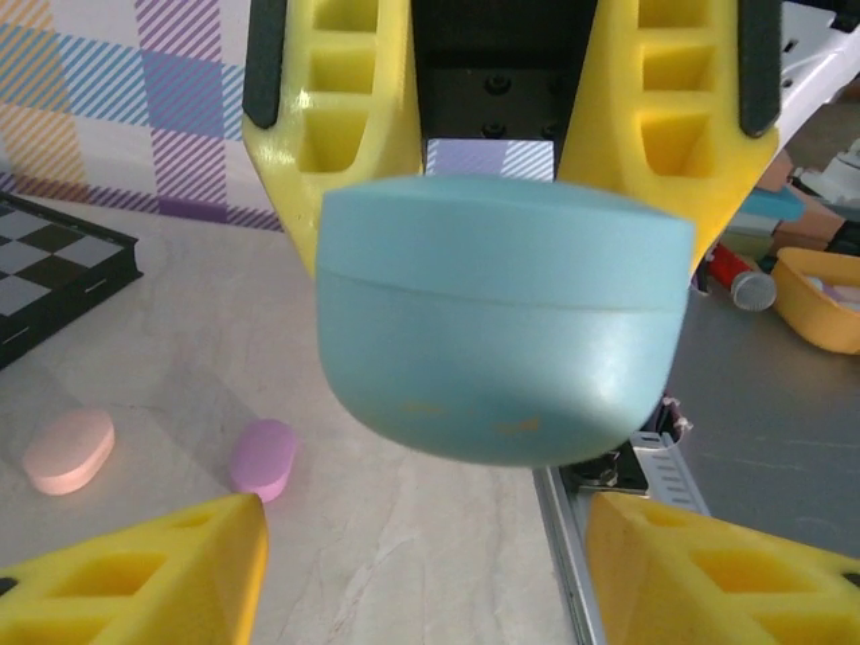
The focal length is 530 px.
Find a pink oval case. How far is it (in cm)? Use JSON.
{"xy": [67, 450], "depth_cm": 33.5}
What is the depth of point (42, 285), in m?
0.429
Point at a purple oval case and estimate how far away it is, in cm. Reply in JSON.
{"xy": [262, 456], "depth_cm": 36.1}
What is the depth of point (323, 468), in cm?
39.1
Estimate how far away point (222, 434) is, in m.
0.397
